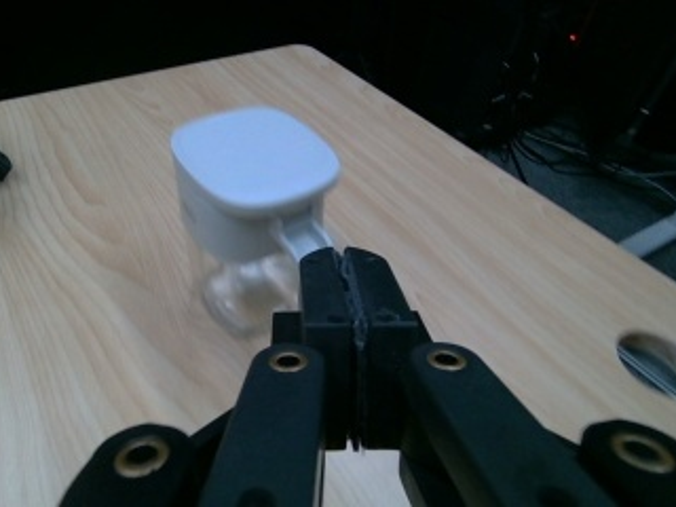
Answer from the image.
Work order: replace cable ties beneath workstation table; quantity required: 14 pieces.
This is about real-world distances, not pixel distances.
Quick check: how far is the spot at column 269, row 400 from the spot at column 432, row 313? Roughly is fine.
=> approximately 27 cm
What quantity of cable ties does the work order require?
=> 14 pieces.
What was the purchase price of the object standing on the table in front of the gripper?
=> The purchase price cannot be determined from the photo.
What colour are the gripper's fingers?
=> Black.
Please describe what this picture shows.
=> A black robotic gripper is positioned in front of an object with a white top and a clear lower part, which stands on a light wood-grain table, with cables visible in the dark background.
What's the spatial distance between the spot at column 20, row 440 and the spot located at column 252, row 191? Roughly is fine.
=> approximately 18 cm
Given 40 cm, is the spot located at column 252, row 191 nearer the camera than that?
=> yes
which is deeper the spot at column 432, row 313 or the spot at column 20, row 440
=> the spot at column 432, row 313
